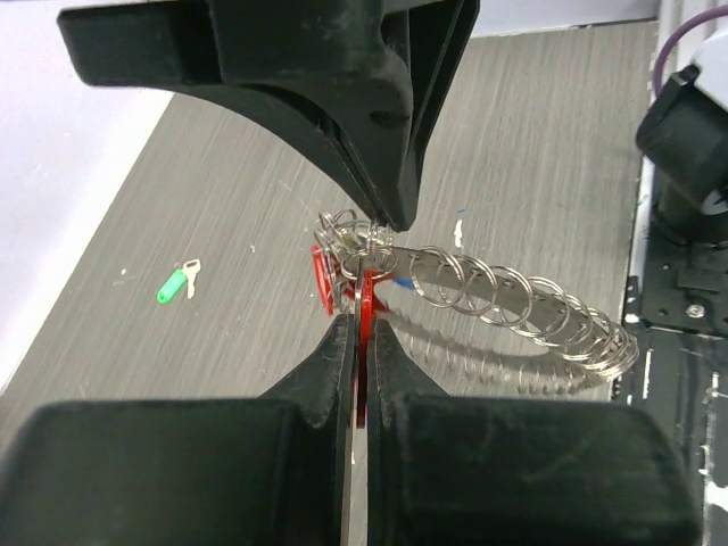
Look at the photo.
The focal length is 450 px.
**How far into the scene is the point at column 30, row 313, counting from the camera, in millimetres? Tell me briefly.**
The depth of the point at column 30, row 313 is 631 mm.

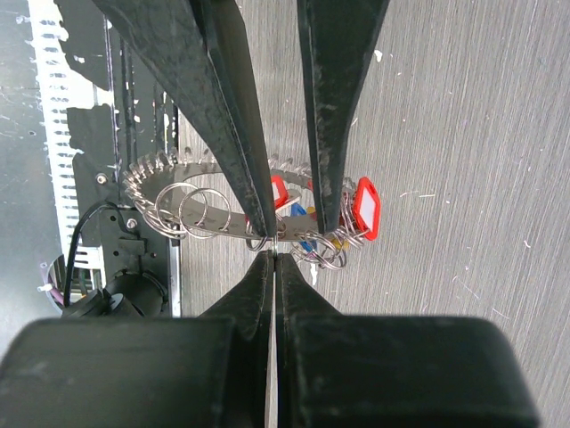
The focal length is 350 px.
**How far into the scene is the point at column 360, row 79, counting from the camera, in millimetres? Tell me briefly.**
The depth of the point at column 360, row 79 is 75 mm.

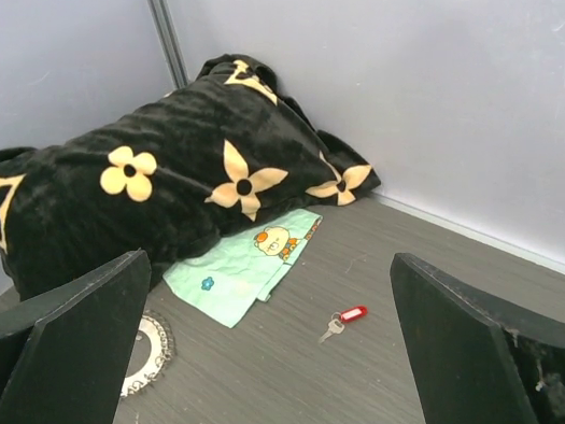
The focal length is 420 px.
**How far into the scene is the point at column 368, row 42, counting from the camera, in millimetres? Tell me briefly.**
The depth of the point at column 368, row 42 is 701 mm.

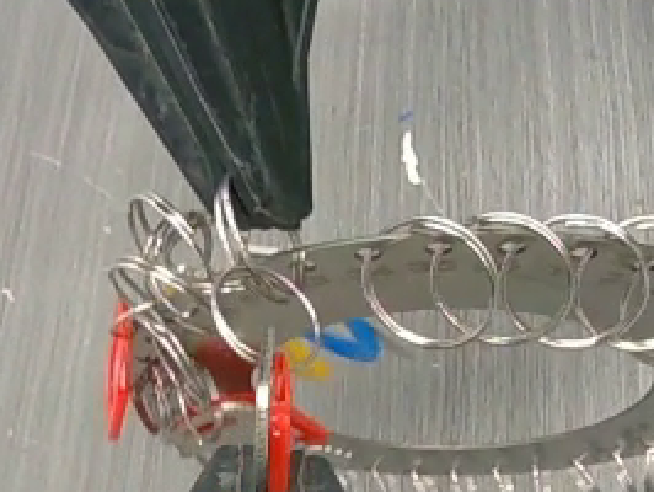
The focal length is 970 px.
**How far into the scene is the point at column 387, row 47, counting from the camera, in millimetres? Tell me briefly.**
The depth of the point at column 387, row 47 is 535 mm.

